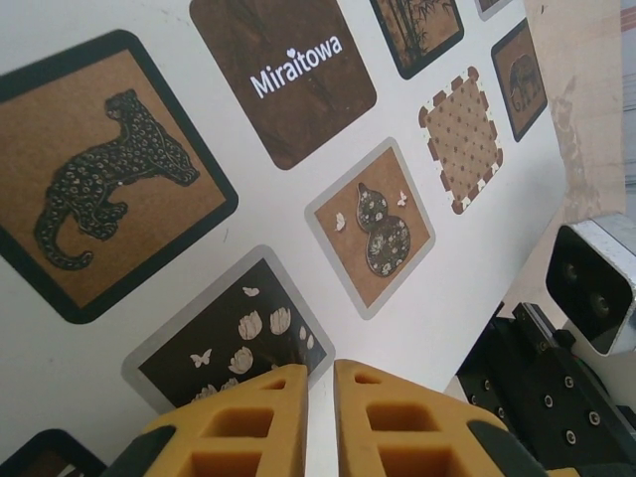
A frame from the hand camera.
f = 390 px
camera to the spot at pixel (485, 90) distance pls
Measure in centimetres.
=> Roughly 13.8cm.
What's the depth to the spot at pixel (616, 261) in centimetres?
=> Roughly 13.4cm.
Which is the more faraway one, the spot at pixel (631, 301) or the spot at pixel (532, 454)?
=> The spot at pixel (532, 454).
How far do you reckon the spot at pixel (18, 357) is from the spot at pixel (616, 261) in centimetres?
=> Roughly 16.9cm.
